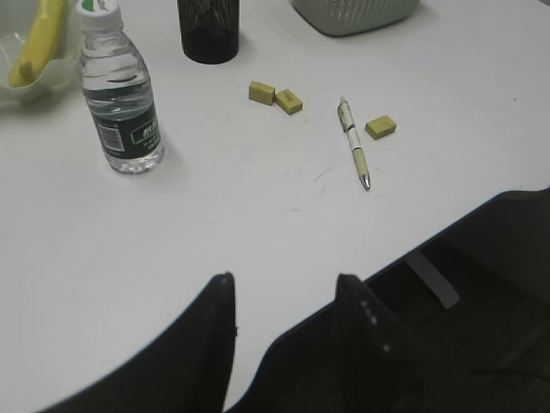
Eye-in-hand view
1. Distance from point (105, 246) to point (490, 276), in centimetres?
Around 112.9cm, point to point.
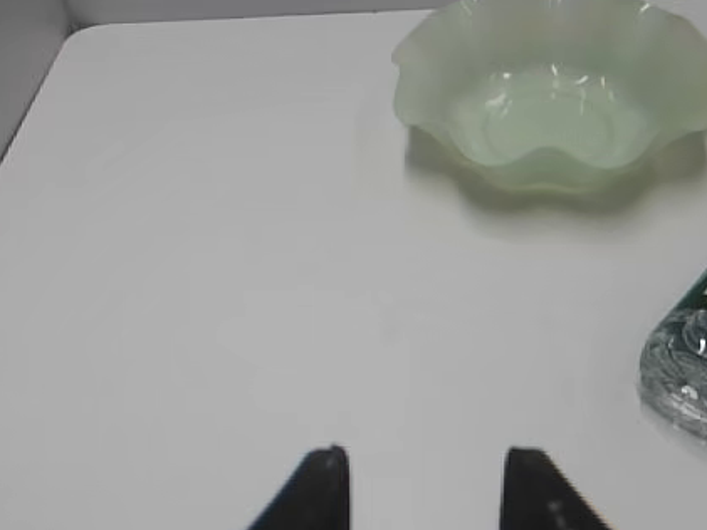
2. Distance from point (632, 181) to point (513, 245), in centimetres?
Around 9.8cm, point to point.
